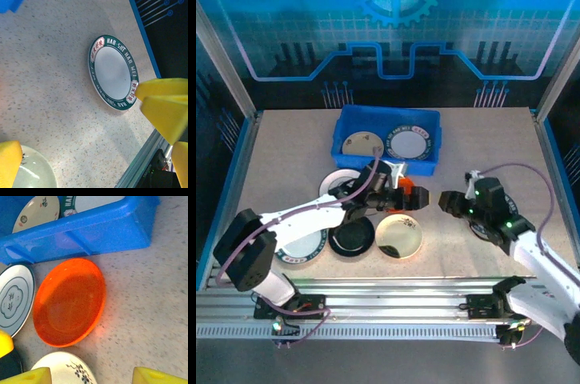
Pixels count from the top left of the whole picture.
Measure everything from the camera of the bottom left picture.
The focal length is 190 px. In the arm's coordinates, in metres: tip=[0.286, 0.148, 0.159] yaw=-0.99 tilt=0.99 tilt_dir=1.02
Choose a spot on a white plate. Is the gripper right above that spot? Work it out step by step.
White plate: at (9, 298)
Where the gripper would land: (164, 380)
Offset right in the image ~ -0.309 m
Offset up in the image ~ 0.179 m
Image right, in the arm's axes = (cos(yaw), sin(yaw)) = (cos(-0.99), sin(-0.99)) = (0.549, -0.836)
Image up, in the arm's axes = (-sin(yaw), cos(yaw)) = (0.836, 0.549)
Move = offset right * image right + offset up * image up = -0.309 * (0.549, -0.836) + 0.179 * (0.836, 0.549) = (-0.020, 0.357) m
New position = tip + move = (0.286, 0.148) + (-0.020, 0.357) = (0.266, 0.505) m
Distance to move = sqrt((-0.020)**2 + 0.357**2) = 0.358 m
Lined up (within 0.02 m)? 0.358 >= 0.02, so no
